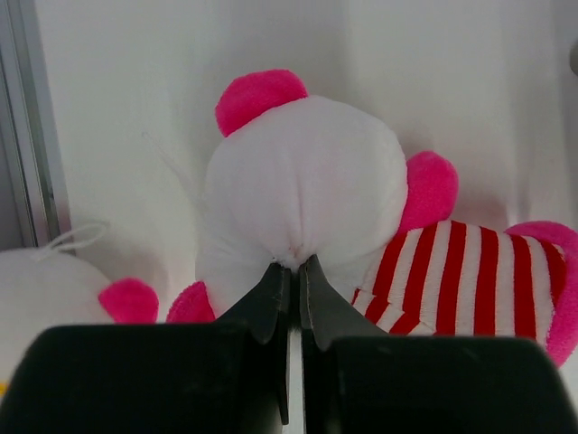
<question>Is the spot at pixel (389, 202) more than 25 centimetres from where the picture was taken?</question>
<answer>No.</answer>
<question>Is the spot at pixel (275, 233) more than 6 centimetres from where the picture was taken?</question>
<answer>Yes.</answer>
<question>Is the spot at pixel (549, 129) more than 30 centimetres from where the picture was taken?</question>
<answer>No.</answer>
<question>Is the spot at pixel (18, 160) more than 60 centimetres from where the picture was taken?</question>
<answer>No.</answer>
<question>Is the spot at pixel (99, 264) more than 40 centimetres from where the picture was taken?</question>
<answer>No.</answer>
